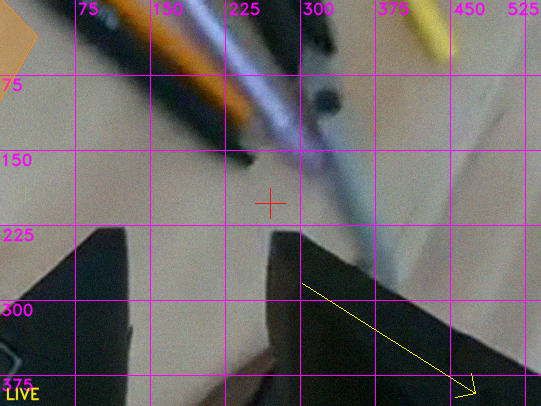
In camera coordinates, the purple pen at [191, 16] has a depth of 27 cm.
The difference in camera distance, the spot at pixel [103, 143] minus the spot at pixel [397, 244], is -7 cm.
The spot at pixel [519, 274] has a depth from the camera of 37 cm.
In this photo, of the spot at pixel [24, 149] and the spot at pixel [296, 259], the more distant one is the spot at pixel [24, 149].
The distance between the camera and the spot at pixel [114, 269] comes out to 9 cm.
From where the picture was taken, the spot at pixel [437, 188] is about 35 cm away.
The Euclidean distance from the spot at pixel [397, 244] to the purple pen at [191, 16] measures 12 cm.
